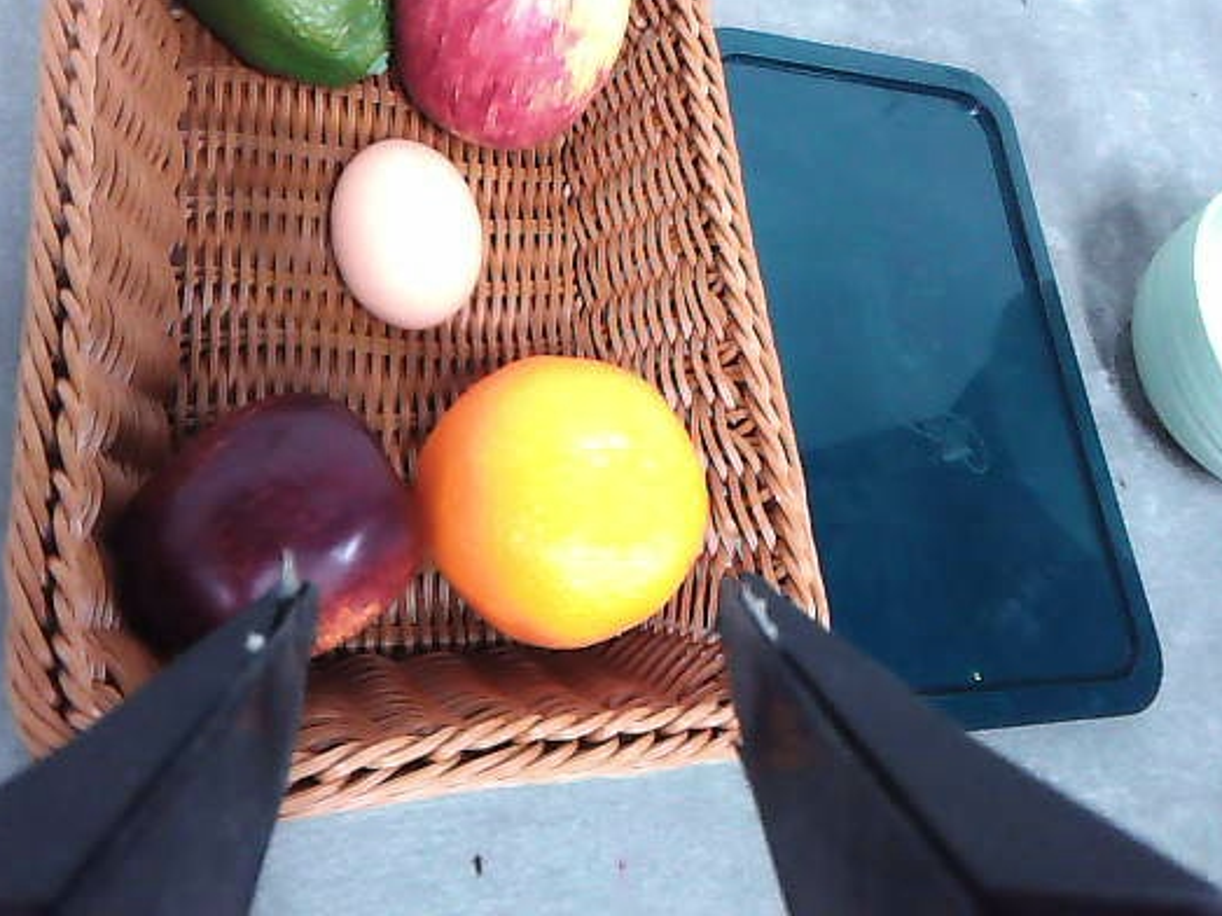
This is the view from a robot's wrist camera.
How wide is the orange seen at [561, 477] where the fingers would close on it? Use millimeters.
roughly 73 mm
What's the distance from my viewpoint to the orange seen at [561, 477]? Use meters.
0.258 m.
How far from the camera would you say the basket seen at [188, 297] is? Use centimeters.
The depth is 30.4 cm.
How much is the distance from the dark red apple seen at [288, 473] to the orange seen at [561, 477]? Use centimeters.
6.6 cm or so.
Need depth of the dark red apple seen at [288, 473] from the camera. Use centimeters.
23.6 cm from the camera.
